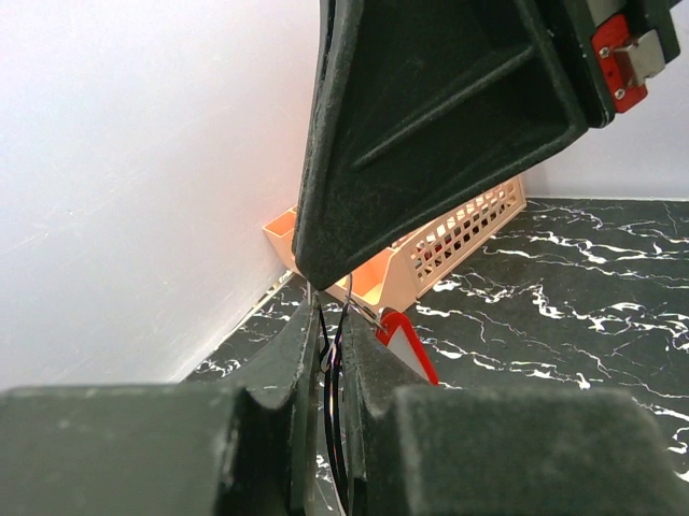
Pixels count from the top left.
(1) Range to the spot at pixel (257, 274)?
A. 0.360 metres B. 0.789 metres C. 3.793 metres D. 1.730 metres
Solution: B
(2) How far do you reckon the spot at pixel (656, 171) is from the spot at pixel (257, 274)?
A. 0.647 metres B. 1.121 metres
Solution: A
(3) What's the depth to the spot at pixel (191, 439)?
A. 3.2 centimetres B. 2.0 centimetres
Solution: A
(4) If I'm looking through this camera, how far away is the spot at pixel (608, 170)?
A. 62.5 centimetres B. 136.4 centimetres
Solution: A
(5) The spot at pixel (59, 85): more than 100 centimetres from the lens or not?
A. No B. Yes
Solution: A
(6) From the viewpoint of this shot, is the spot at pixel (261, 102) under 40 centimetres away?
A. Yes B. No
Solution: B
